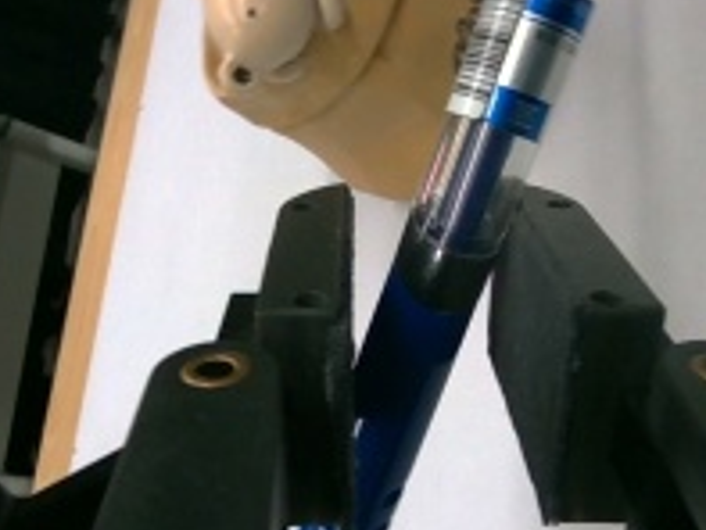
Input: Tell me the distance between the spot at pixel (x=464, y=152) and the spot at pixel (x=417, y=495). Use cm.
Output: ~16.2 centimeters
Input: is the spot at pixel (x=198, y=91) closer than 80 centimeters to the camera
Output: Yes
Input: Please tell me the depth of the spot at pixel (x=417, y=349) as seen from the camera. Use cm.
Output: ~9.4 centimeters
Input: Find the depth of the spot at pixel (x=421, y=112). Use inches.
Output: ~8.3 inches
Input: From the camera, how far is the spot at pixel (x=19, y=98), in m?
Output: ~2.272 meters
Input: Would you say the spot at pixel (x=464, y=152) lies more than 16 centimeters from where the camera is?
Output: No
